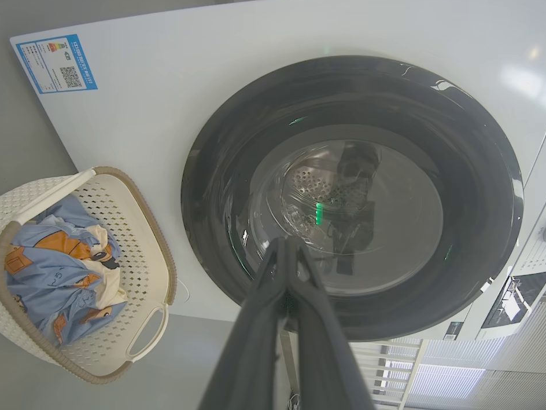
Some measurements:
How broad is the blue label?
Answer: 2.3 in
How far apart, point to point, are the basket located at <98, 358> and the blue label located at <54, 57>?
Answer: 16.1 in
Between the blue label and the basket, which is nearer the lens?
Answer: the blue label
